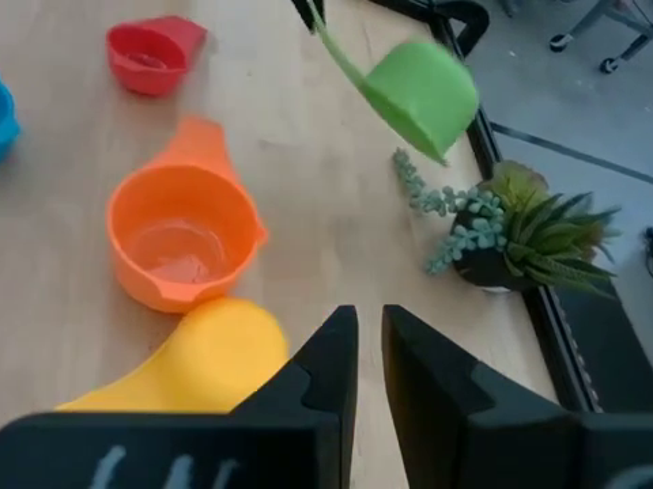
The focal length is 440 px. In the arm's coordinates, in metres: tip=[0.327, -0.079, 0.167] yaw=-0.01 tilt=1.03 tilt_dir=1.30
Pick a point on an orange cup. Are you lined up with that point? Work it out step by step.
Orange cup: at (188, 235)
Where the gripper would land if lowered vertically: (218, 449)
Offset right in the image ≈ -0.040 m
Offset up in the image ≈ 0.127 m
Image right, in the arm's axes = (cos(yaw), sin(yaw)) = (cos(-0.01), sin(-0.01)) = (1.000, -0.010)
Image up, in the arm's axes = (-sin(yaw), cos(yaw)) = (0.010, 1.000)
Move = offset right * image right + offset up * image up = -0.040 * (1.000, -0.010) + 0.127 * (0.010, 1.000) = (-0.039, 0.127) m
Target = tip + move = (0.327, -0.079) + (-0.039, 0.127) = (0.288, 0.048) m
Distance to move = sqrt((-0.039)^2 + 0.127^2) = 0.133 m
Lined up (within 0.02 m)? 0.133 >= 0.02, so no
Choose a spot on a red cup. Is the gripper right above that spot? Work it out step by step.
Red cup: at (154, 45)
Where the gripper would land if lowered vertically: (218, 449)
Offset right in the image ≈ -0.099 m
Offset up in the image ≈ 0.282 m
Image right, in the arm's axes = (cos(yaw), sin(yaw)) = (cos(-0.01), sin(-0.01)) = (1.000, -0.010)
Image up, in the arm's axes = (-sin(yaw), cos(yaw)) = (0.010, 1.000)
Move = offset right * image right + offset up * image up = -0.099 * (1.000, -0.010) + 0.282 * (0.010, 1.000) = (-0.096, 0.283) m
Target = tip + move = (0.327, -0.079) + (-0.096, 0.283) = (0.231, 0.204) m
Distance to move = sqrt((-0.096)^2 + 0.283^2) = 0.299 m
Lined up (within 0.02 m)? 0.299 >= 0.02, so no
